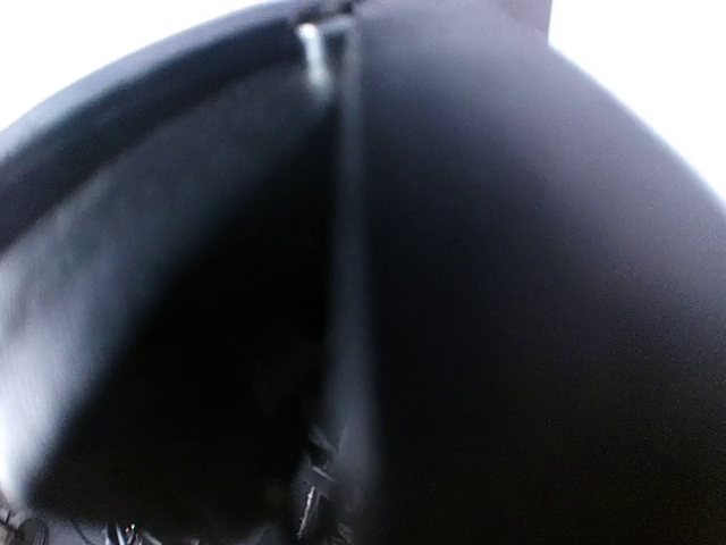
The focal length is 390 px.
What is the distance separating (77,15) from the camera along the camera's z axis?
36.1 centimetres
